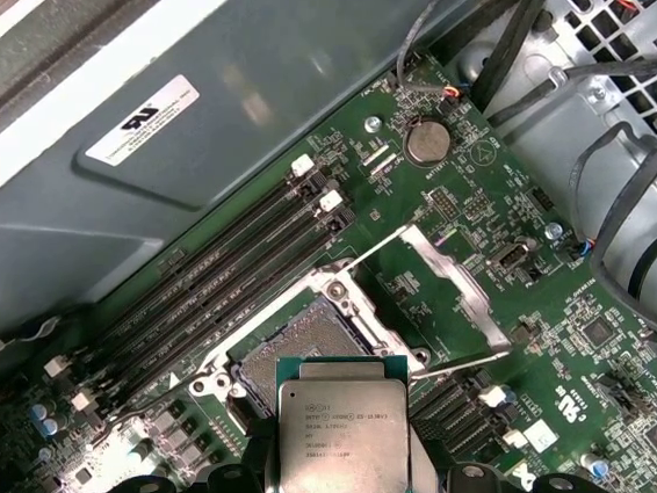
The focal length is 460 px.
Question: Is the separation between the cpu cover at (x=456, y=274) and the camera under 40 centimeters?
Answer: Yes.

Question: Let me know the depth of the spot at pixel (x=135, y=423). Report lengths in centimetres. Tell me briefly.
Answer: Roughly 22.2 centimeters from the viewpoint.

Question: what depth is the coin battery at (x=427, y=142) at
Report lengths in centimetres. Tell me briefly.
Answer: I'd estimate 21.8 centimeters.

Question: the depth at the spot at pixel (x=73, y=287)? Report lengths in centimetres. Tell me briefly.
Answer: The spot at pixel (x=73, y=287) sits about 19.5 centimeters away.

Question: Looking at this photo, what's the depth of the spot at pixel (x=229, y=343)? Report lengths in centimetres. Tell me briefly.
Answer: It's about 22.2 centimeters away.

